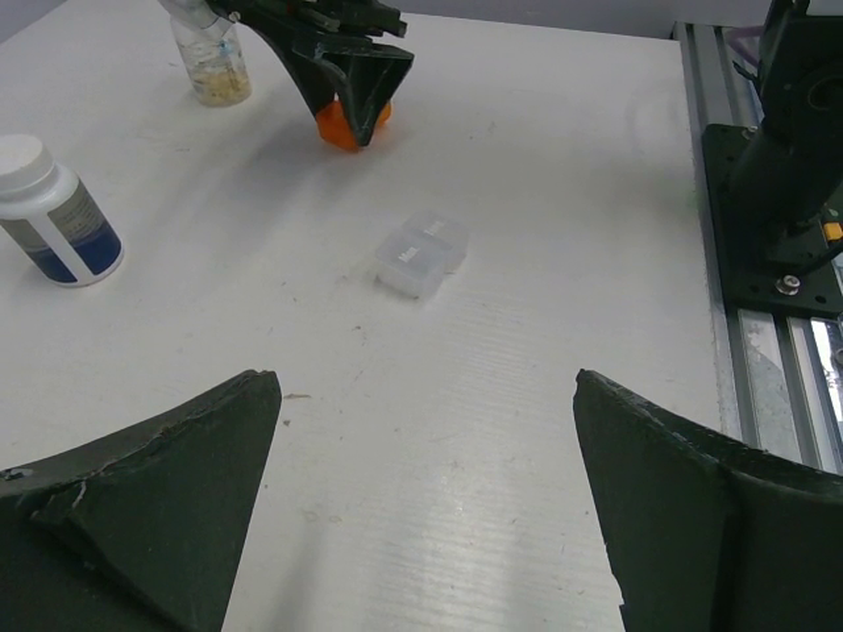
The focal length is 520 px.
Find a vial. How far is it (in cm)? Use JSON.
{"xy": [50, 213], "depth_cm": 29.7}
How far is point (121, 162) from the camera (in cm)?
42.0
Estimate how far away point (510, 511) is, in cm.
25.2
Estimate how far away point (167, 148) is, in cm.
43.1
